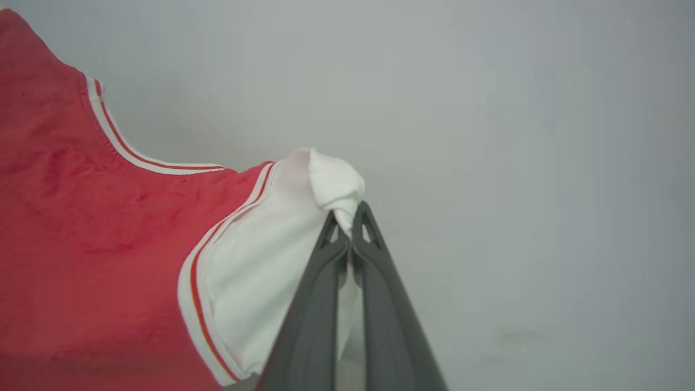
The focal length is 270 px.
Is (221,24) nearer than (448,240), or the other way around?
(221,24)

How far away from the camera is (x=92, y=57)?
1.293 feet

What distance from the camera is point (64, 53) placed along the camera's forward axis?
40.0cm

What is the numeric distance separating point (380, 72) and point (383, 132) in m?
0.076

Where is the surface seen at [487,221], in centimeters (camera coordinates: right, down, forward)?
(20.6, 4.0, 38.5)

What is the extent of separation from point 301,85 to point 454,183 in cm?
25.2

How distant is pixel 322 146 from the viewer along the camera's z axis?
395mm

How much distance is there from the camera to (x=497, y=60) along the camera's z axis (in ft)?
0.967

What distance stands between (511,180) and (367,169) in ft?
0.633

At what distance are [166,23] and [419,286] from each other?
22.26 inches

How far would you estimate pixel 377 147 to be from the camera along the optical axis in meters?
0.380

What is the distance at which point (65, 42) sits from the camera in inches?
15.35

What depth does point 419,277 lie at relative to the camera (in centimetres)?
47.0

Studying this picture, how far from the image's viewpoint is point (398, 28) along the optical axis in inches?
12.04

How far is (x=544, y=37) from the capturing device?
0.897 ft

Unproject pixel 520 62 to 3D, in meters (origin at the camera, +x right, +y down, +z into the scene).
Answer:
(0.194, -0.146, 0.289)

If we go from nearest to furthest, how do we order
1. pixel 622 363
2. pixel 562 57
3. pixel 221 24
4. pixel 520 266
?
1. pixel 562 57
2. pixel 221 24
3. pixel 520 266
4. pixel 622 363

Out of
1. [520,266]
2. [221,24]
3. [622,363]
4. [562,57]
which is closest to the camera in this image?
[562,57]

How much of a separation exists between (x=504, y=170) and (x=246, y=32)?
37.9 cm

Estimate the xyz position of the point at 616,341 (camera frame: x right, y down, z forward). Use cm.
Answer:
(49.7, 27.3, 45.8)

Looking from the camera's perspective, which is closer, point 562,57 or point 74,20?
point 562,57

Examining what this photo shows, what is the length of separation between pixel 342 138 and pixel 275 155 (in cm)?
11.3

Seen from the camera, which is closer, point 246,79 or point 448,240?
point 246,79
